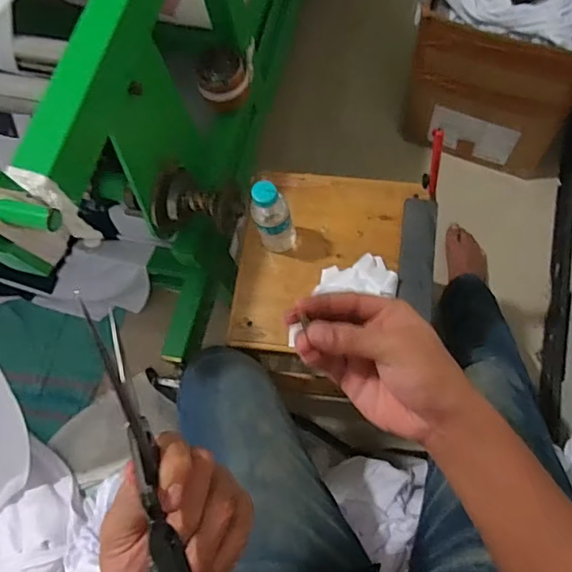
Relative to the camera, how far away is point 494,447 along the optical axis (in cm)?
37.3

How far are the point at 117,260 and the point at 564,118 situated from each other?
1.026 m

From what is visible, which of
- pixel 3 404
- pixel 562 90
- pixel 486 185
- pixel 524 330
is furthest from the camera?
pixel 486 185

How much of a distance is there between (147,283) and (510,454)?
3.071 feet

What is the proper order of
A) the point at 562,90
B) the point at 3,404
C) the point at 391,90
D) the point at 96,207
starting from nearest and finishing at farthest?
the point at 96,207 < the point at 3,404 < the point at 562,90 < the point at 391,90

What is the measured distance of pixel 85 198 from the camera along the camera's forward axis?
2.594ft

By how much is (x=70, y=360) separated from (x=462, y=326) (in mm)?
921

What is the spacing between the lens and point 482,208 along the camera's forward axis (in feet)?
4.432

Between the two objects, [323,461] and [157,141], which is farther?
[323,461]

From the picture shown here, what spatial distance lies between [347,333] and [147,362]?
96.6cm

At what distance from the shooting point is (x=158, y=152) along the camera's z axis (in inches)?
28.87

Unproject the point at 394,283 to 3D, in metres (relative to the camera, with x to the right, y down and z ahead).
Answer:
(0.149, -0.004, 0.699)

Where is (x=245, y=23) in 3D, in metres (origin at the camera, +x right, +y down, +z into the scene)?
(-0.065, -0.436, 0.862)

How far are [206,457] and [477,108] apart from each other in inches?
44.44

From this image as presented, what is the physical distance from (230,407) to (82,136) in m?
0.347

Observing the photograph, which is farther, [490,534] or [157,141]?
[157,141]

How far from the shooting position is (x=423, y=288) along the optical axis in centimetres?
69.6

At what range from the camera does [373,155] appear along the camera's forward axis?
1.900m

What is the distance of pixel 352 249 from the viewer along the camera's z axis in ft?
2.488

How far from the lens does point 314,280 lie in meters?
0.757

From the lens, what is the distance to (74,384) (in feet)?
4.041

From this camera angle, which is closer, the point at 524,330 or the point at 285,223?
the point at 285,223

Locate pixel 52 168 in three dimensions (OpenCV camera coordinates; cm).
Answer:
(-21.3, -10.8, 49.6)
